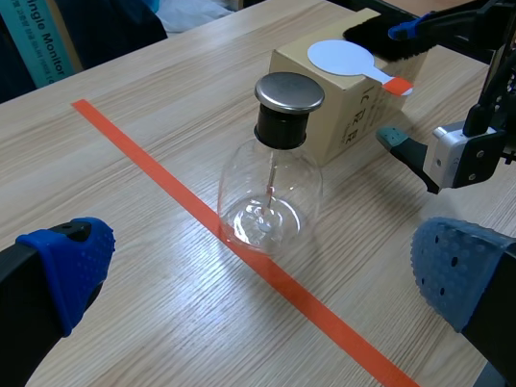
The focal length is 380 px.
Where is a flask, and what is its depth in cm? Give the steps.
Position in the image: (270, 193)
Edges: (234, 153), (320, 171)
Apparent size = sqrt((320 - 234)^2 + (171 - 153)^2) = 88 px
Real size ≈ 7.5 cm
Distance = focal length * real size / apparent size = 380 * 7.5 / 88 = 32.4 cm
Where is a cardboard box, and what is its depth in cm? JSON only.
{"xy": [357, 105], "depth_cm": 39.4}
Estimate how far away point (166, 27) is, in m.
2.139
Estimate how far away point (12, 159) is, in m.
0.431
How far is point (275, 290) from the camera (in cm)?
33.7
